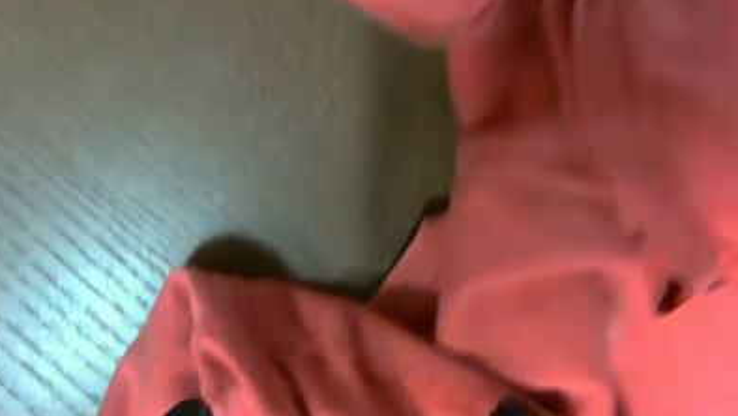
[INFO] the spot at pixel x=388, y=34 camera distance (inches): 7.1
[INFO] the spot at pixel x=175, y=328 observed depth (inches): 6.7
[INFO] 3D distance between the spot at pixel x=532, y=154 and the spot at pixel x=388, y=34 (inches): 2.2
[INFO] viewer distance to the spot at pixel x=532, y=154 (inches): 6.4
